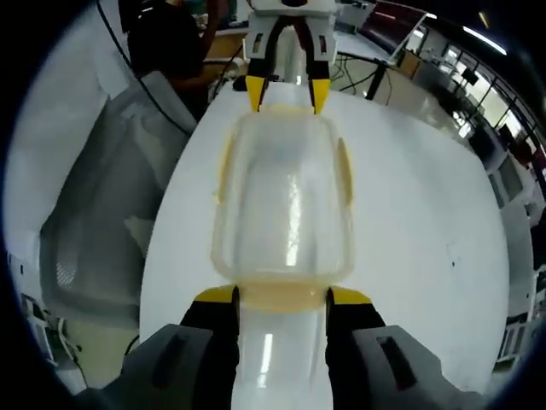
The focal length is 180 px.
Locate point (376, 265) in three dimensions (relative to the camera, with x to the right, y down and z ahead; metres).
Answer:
(0.147, 0.087, 0.238)

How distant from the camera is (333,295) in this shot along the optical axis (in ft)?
0.31

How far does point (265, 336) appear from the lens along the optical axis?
0.19 m

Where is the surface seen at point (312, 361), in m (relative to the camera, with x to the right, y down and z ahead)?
(0.044, 0.208, 0.176)

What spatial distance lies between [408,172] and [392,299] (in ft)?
0.89

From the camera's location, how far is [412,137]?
38.7 centimetres

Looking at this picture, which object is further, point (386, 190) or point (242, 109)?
point (242, 109)

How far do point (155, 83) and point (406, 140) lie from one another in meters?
0.61

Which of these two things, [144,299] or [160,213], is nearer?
[144,299]

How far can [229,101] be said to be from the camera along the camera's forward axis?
389 mm

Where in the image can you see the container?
(284, 205)

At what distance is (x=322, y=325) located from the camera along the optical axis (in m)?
0.20

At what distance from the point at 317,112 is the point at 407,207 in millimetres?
248

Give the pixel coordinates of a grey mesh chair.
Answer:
[102,196]

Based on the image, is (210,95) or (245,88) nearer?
(245,88)

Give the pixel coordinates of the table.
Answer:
(417, 213)

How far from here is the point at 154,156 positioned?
292 millimetres

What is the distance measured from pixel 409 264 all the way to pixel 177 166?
45.0 centimetres

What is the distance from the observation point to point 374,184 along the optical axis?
0.30 m

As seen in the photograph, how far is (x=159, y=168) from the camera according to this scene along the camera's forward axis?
0.31 m
